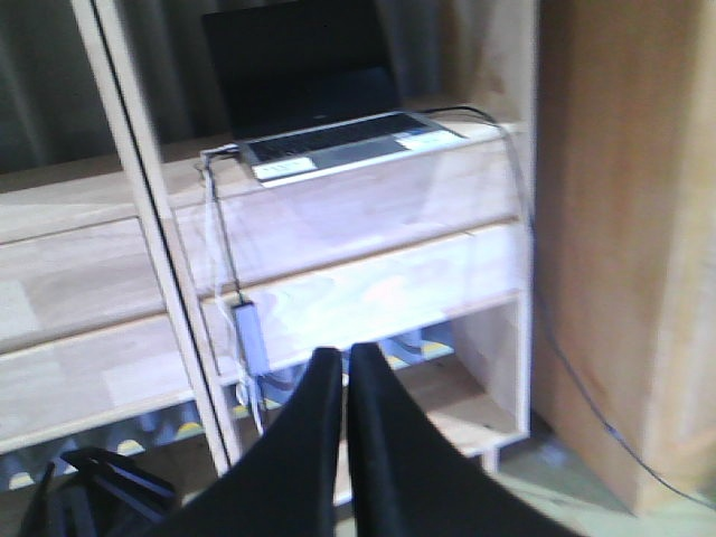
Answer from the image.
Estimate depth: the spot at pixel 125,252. 30.0in
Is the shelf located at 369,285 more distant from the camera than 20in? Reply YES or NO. YES
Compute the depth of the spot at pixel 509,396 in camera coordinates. 42.8in
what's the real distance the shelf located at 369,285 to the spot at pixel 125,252 13.8in
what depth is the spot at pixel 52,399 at 32.1in
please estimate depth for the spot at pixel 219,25 34.7in
